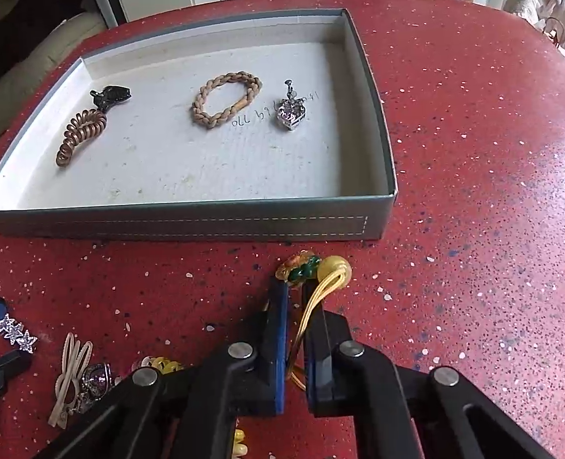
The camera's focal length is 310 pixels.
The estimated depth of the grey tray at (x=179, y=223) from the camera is 13.8 centimetres.
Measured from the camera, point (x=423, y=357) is 11.6 centimetres away.
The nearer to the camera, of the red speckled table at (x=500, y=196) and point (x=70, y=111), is the red speckled table at (x=500, y=196).
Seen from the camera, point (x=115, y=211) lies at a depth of 13.0 centimetres.
